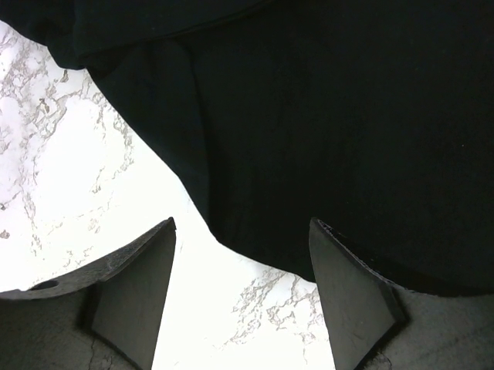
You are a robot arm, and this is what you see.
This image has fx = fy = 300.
How far forward must the end effector still travel before its fingertips draw level with the black cloth at pixel (x=340, y=112)? Use centimeters. Use a full sentence.
Depth-wise, along the approach, the black cloth at pixel (x=340, y=112) lies in front of the fingers by 8.9 centimeters.
How far is the black cloth at pixel (x=340, y=112) laterally from where the fingertips are? Use centimeters. Use a full sentence.
To be in line with the black cloth at pixel (x=340, y=112), the fingertips should slide 6.7 centimeters right.
